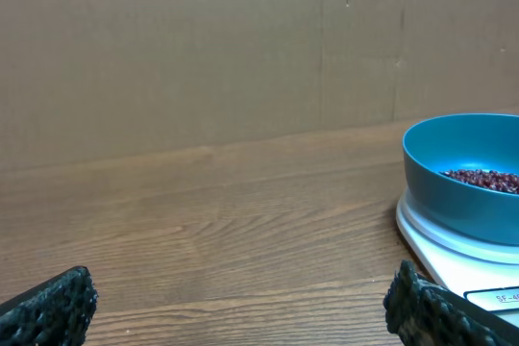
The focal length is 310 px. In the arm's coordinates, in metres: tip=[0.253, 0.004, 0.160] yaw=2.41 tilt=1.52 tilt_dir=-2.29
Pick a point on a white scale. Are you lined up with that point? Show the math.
White scale: at (458, 259)
Going straight down, the gripper lands: below the picture
Offset right in the picture ~ 0.176 m
Offset up in the picture ~ 0.139 m
Picture right, in the arm's axes = (cos(yaw), sin(yaw)) = (cos(2.41), sin(2.41)) = (-0.744, 0.668)
Picture up, in the arm's axes = (-sin(yaw), cos(yaw)) = (-0.668, -0.744)
Move = offset right * picture right + offset up * picture up = 0.176 * (-0.744, 0.668) + 0.139 * (-0.668, -0.744) = (-0.224, 0.014) m
New position = tip + move = (0.253, 0.004) + (-0.224, 0.014) = (0.029, 0.018) m
Length of the move = sqrt((-0.224)**2 + 0.014**2) = 0.224 m
Lined up (within 0.02 m)? 0.224 >= 0.02, so no
